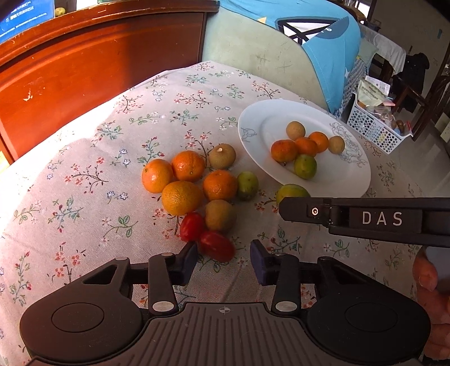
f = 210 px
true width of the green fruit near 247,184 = 2.0 cm
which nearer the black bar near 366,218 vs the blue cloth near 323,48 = The black bar
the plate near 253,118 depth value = 28.0 cm
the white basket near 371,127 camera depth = 96.5 cm
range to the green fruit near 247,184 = 19.8 cm
